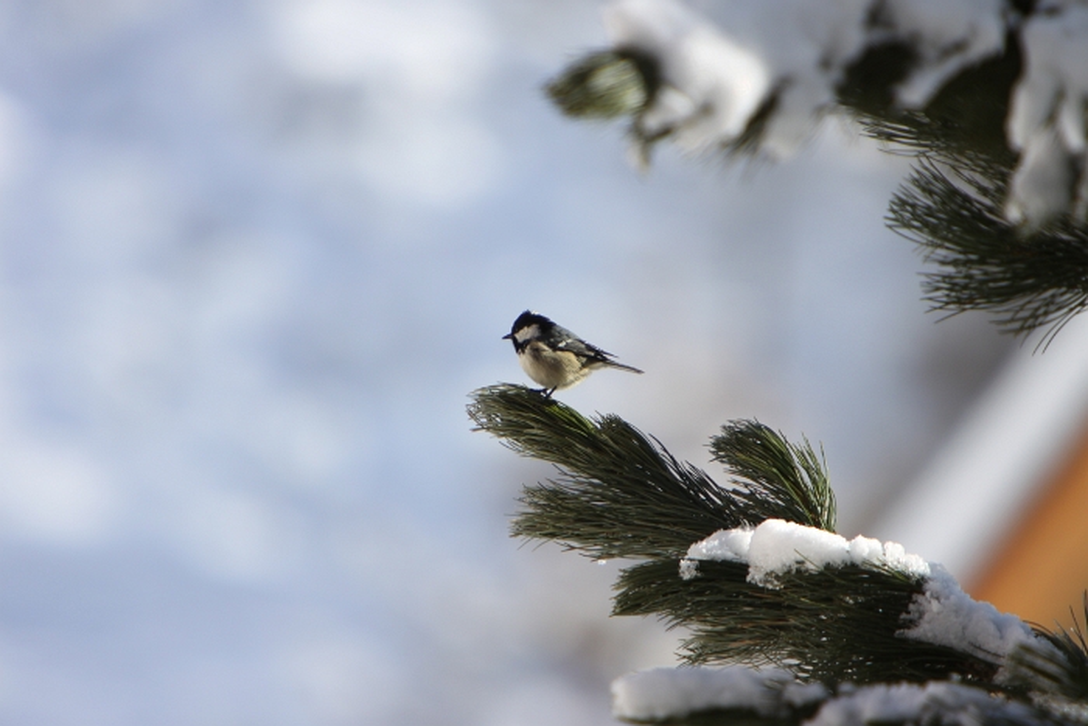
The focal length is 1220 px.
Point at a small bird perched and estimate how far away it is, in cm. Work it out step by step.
Pixel: (555, 353)
Endpoints: (502, 336), (641, 372)
Apparent span = sqrt((641 - 502)^2 + (372 - 336)^2) = 144 px
Real span ≈ 10.4 cm
Distance = focal length * real span / apparent span = 1220 * 10.4 / 144 = 88.1 cm
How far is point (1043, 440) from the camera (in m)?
0.936
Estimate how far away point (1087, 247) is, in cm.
33.9
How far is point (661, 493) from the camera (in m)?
0.443
